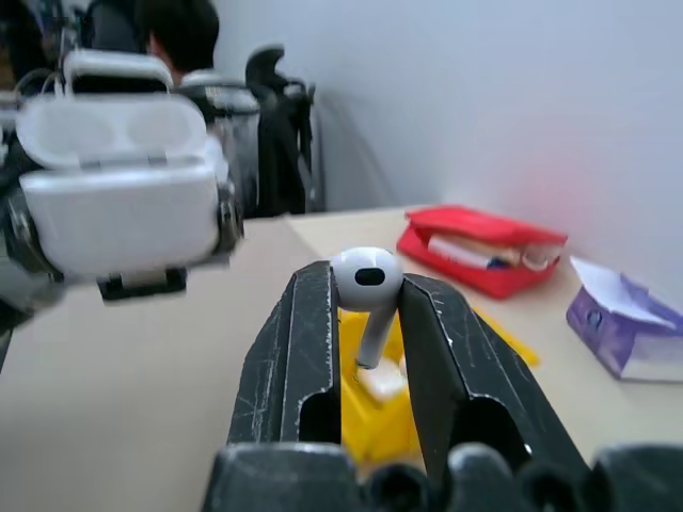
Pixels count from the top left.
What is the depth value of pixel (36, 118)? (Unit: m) Approximately 0.112 m.
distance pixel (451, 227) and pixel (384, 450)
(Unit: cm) That's roughly 43.6 cm.
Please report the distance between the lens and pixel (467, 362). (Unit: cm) 6.3 cm, roughly.
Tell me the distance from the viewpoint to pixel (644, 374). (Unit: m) I'd estimate 0.465 m.
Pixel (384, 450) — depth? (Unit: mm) 316 mm.
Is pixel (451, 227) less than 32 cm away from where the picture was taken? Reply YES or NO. NO
